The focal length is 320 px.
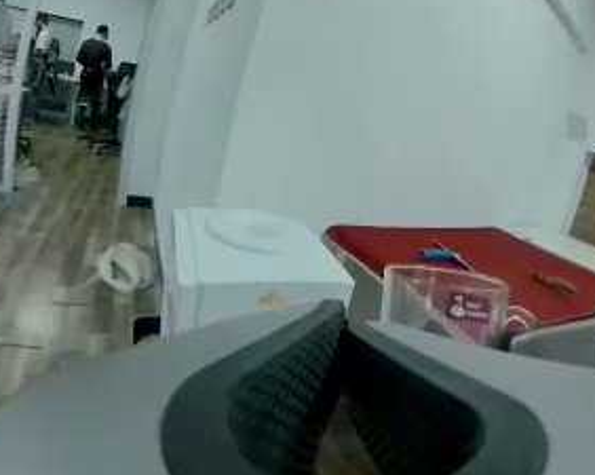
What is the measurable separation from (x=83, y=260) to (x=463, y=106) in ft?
6.74

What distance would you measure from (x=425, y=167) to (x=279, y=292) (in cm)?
91.5

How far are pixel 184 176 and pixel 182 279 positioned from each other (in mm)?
945

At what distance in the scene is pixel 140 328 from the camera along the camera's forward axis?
3.910 ft

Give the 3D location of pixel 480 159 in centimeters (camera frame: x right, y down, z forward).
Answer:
(85.0, -34.3, 131.0)

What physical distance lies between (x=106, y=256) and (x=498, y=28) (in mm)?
2256

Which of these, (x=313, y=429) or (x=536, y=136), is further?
(x=536, y=136)

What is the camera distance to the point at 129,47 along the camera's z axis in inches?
138.26

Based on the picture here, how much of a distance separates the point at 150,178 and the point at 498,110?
240.0 centimetres

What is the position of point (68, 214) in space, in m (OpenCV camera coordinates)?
(-1.581, -0.101, 2.023)

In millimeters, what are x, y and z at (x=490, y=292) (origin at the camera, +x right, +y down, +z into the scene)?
(104, 34, 159)

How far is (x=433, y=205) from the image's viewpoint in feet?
4.21

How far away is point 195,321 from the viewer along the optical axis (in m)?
0.47

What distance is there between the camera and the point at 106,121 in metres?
3.37

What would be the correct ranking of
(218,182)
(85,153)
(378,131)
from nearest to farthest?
(218,182), (378,131), (85,153)

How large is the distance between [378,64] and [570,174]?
6.399 ft

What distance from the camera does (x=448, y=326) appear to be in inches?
6.28

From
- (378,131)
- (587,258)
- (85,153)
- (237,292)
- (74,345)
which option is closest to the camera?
(237,292)

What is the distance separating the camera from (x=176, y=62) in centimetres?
211.5

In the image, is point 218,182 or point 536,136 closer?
point 218,182

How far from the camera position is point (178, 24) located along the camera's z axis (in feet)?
6.55

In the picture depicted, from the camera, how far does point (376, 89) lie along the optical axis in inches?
36.28

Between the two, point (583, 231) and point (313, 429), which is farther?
point (583, 231)
